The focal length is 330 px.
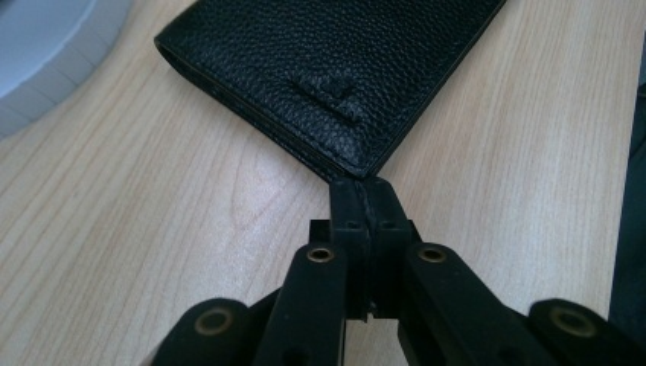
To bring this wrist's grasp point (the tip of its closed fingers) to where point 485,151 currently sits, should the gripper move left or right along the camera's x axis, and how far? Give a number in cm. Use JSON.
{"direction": "right", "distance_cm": 5.3}

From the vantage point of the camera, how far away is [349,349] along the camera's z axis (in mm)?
106

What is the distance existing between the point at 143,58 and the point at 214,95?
0.04 metres

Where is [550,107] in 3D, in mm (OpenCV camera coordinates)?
(93, -31, 134)

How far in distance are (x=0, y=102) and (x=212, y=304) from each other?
0.376 feet

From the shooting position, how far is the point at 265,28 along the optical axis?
12.1 centimetres

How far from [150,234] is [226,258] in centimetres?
2.8

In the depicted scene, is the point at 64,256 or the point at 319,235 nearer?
the point at 319,235

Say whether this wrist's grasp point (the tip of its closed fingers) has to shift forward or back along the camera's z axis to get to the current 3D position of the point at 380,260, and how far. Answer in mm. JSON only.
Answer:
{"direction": "back", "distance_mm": 35}

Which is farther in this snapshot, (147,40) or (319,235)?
(147,40)

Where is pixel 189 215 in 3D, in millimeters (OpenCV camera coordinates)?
(-47, 11, 116)

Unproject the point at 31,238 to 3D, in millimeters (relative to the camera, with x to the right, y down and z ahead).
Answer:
(-100, 19, 112)

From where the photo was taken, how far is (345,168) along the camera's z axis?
0.355 feet

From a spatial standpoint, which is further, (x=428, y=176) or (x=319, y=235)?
(x=428, y=176)

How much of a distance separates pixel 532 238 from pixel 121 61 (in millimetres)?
172

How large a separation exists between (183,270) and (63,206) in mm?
49

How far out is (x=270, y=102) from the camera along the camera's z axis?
112mm

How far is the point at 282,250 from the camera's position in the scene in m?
0.11

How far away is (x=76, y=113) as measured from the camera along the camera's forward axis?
12.5 cm

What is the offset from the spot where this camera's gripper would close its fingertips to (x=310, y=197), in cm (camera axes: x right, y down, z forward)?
(-1.4, -0.2, 0.7)

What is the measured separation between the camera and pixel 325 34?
12.1cm

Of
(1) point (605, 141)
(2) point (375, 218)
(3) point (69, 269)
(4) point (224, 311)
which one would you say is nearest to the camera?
(4) point (224, 311)

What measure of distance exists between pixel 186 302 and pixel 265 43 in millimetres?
93

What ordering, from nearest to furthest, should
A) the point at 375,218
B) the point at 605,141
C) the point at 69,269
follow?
1. the point at 375,218
2. the point at 69,269
3. the point at 605,141

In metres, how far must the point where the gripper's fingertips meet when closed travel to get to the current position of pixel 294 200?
0.02

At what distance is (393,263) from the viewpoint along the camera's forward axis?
0.08m

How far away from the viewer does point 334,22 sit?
0.12 metres
